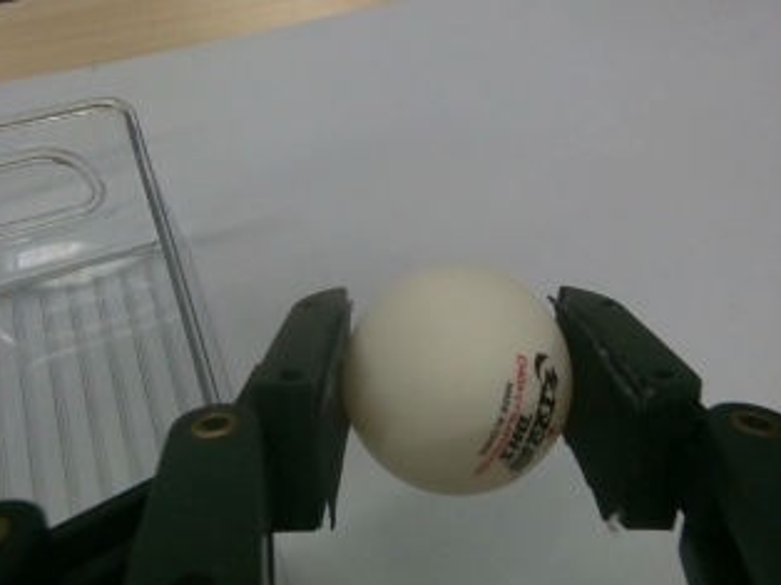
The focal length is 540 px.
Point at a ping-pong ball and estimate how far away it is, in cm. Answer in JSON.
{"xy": [456, 379], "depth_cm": 7.8}
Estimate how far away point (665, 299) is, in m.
0.236
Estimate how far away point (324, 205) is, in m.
0.245
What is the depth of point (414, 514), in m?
0.187
